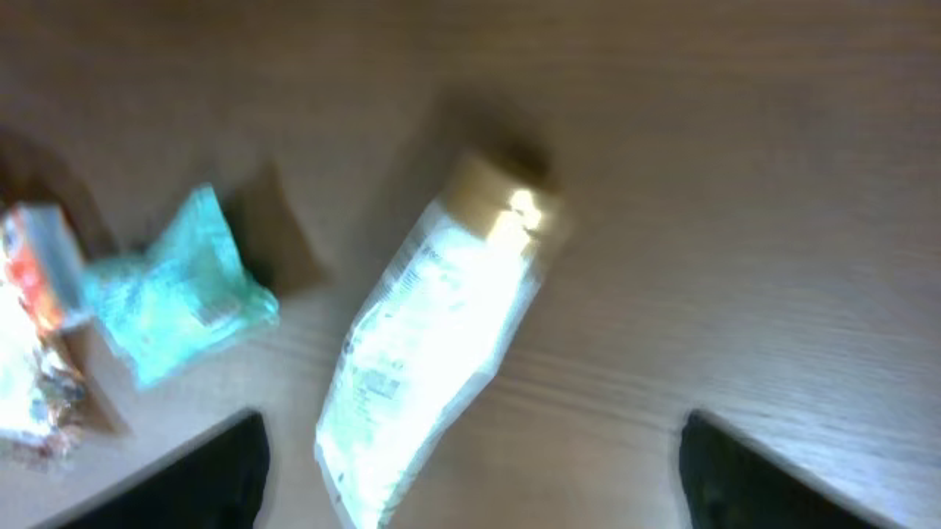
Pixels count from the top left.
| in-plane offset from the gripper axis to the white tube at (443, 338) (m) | 0.01 to the left; 0.05 down |
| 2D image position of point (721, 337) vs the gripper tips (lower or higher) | higher |
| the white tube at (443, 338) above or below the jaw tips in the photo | above |
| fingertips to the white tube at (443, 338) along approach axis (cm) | 10 |
